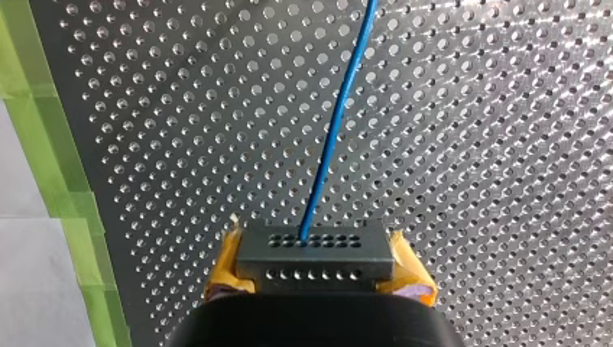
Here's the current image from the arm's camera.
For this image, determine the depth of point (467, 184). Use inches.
16.2
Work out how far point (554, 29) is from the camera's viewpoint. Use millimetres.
356
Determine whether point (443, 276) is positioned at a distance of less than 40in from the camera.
yep
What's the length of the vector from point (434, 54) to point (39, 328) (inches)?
20.1
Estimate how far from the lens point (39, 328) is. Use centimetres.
49.6
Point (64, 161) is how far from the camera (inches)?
16.1
